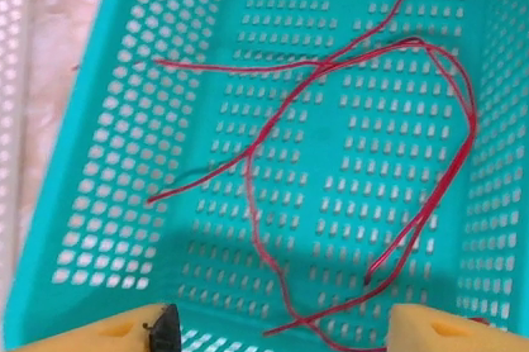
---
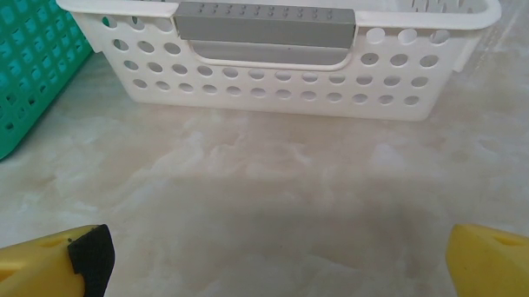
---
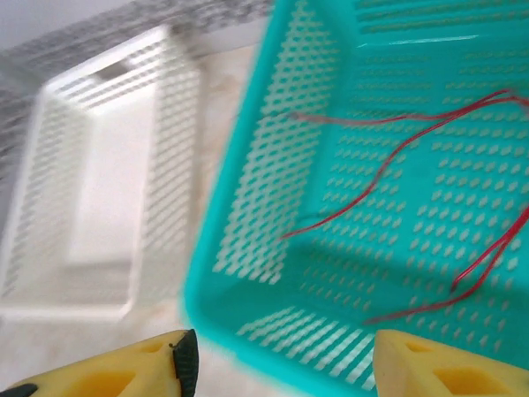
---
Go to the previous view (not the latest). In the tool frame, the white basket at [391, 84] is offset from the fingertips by six centimetres right, one centimetre up and eleven centimetres forward.
